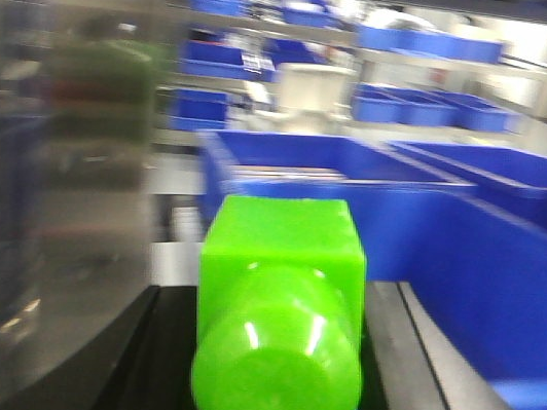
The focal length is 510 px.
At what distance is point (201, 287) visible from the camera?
0.331 ft

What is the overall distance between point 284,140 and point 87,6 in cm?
95.4

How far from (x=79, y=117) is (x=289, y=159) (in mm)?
944

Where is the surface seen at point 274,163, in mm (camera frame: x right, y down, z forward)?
(2, -93, 1137)

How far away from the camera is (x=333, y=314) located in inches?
3.63

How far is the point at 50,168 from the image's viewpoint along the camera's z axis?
9.32 inches

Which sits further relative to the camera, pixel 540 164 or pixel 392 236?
pixel 540 164

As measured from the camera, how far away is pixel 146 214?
236 mm

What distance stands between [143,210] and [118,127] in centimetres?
4.1

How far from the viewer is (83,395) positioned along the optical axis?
0.268ft

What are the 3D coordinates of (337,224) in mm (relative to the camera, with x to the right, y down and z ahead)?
(14, 4, 114)

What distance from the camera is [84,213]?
234mm

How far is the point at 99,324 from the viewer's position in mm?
252

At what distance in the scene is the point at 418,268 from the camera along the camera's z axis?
80.7cm

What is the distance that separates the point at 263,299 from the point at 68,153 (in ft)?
0.591

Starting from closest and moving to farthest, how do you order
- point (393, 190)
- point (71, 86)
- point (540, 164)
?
point (71, 86), point (393, 190), point (540, 164)

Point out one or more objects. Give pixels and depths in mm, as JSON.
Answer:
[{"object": "blue bin", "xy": [467, 256], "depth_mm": 702}, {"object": "bright green block", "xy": [278, 308], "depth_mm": 88}]

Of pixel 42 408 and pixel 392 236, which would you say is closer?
pixel 42 408
